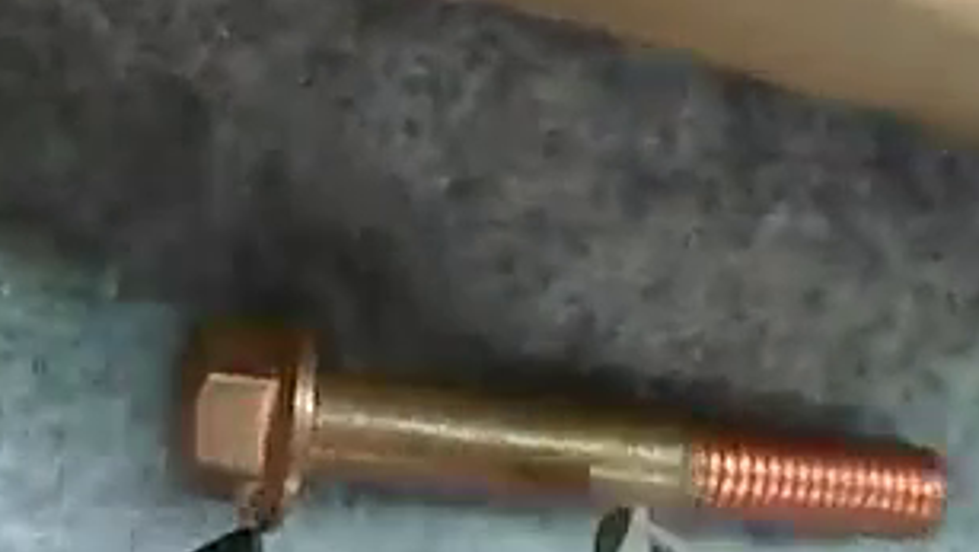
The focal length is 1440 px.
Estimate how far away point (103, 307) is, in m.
0.121
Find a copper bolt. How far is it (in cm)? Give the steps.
Pixel: (543, 445)
Edge pixels: (181, 415), (946, 484)
Span in the image = sqrt((946 - 181)^2 + (484 - 415)^2) = 768 px
True span ≈ 7.0 cm
Depth = focal length * true span / span in the image = 1440 * 7.0 / 768 = 13.1 cm
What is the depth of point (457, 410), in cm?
12.6
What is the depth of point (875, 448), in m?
0.134
